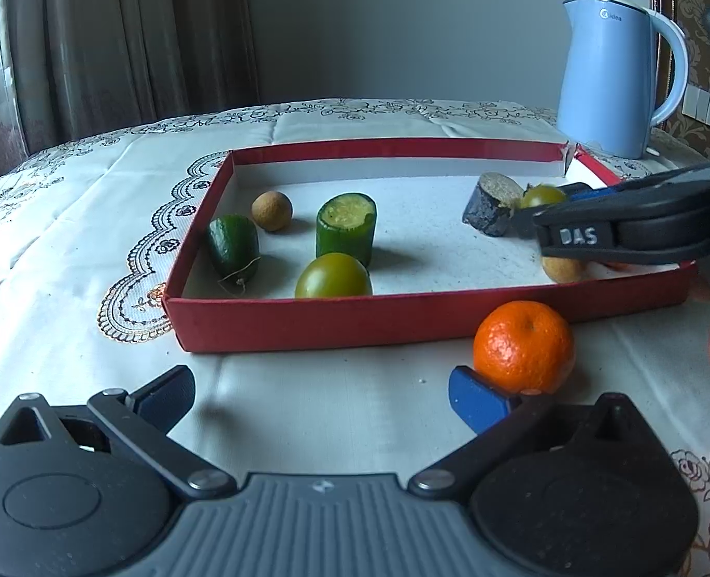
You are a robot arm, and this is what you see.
Pixel [42, 60] appears at a camera distance of 45.9 centimetres.
From the viewpoint of this photo, pixel [149, 393] is 10.1 centimetres away.
The red tray near [437, 315] lies at roughly 16.1 centimetres from the camera.
The z-distance from the camera to the round orange mandarin near [524, 347] is 13.4 centimetres.
The camera sees the tabletop near [334, 402] at a depth of 15.3 centimetres.
Of pixel [369, 450] and pixel [494, 452], the one sitting further away is pixel [369, 450].
Straight-line distance, the red tray near [437, 315] to the tabletop near [334, 402]: 5.6 centimetres.
From where the picture was taken, pixel [619, 360] is about 16.4 centimetres away.
